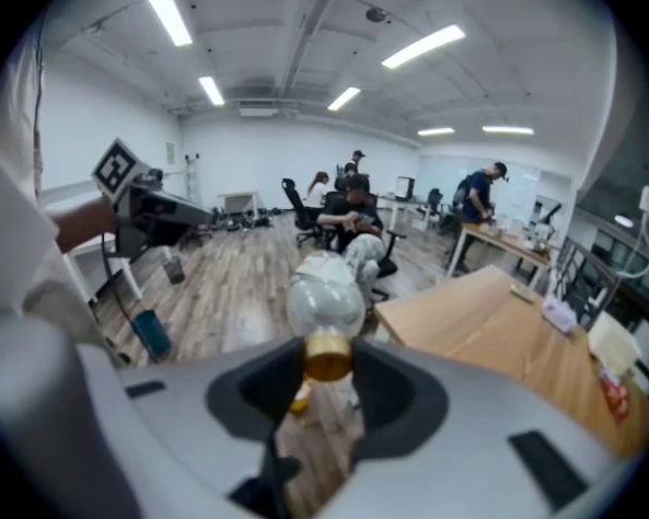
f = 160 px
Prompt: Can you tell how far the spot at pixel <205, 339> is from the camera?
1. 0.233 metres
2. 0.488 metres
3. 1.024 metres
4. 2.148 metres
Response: 3.

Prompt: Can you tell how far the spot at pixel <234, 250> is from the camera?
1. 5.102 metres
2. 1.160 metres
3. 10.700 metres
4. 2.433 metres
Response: 4.

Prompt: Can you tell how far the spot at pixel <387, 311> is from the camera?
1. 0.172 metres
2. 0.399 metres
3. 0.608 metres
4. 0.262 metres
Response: 2.

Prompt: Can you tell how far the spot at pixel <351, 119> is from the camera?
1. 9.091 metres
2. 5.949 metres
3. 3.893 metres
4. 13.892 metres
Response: 3.

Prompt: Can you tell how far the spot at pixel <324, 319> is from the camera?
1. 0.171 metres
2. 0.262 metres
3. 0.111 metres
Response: 3.

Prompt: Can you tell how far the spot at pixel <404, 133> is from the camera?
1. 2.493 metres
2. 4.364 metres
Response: 2.

